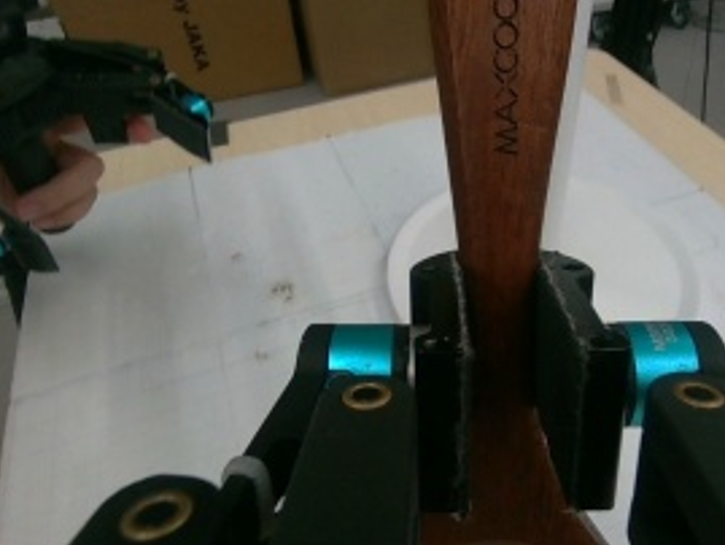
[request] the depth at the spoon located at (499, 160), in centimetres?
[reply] 8.8 centimetres
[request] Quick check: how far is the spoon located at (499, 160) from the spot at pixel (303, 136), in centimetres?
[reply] 50.5 centimetres
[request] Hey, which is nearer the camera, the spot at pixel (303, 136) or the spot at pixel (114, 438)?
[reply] the spot at pixel (114, 438)
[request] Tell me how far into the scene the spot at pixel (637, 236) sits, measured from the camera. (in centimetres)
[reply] 38.5 centimetres
